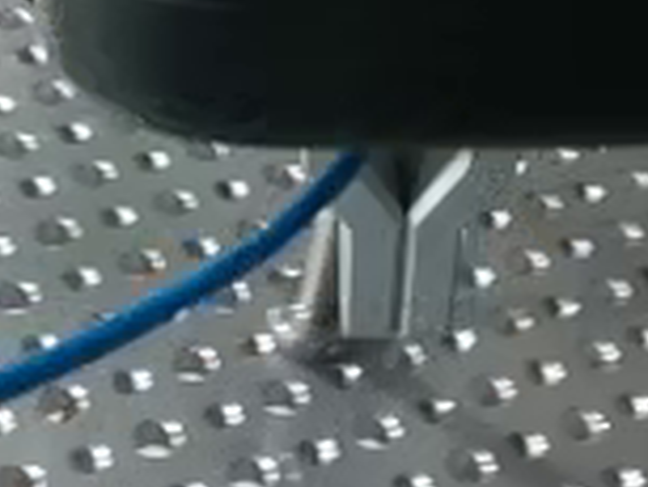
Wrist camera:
### Guess how far pixel <40, 175> is from the lens.
(A) 14.4cm (B) 29.2cm
B

### Determine whether pixel <476, 353> is located at a distance greater than 11cm from the camera.
(A) No (B) Yes
B

### At what distance from the camera does pixel <459, 472> appear?
(A) 18.3cm (B) 25.8cm
B

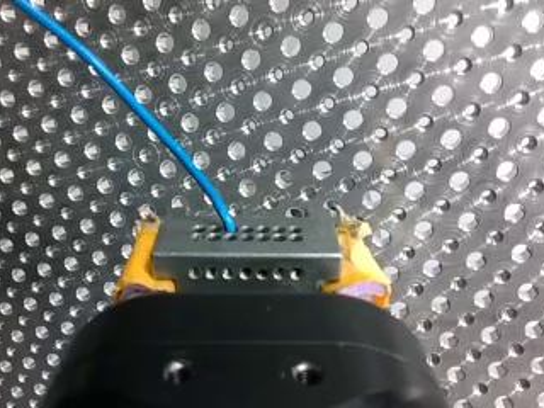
### Guess how far pixel <288, 121> is from the lens.
(A) 25.2cm (B) 38.6cm (C) 16.4cm
A

### Determine whether pixel <322, 330> is located at a distance greater than 10cm from the camera.
(A) No (B) Yes
A

### At what distance from the camera does pixel <240, 177> appear?
(A) 17.8cm (B) 26.4cm (C) 12.0cm (D) 8.0cm
B

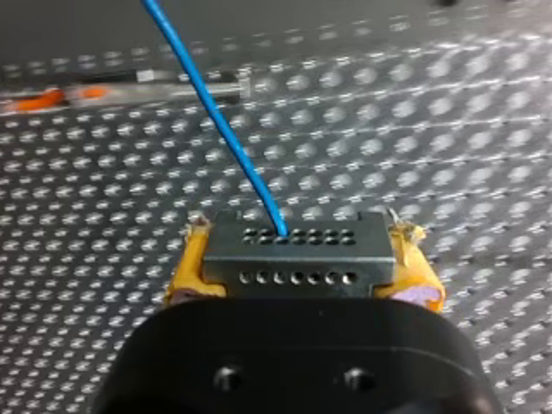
### Guess how far the black connector near <295, 254> is from the lens.
(A) 17.7cm (B) 27.3cm (C) 7.4cm (D) 11.5cm
D

### Determine whether pixel <11, 35> is located at a distance greater than 70cm from the camera.
(A) Yes (B) No
B

### At what distance from the camera does pixel <340, 56> appear?
(A) 13.4cm (B) 29.4cm
B

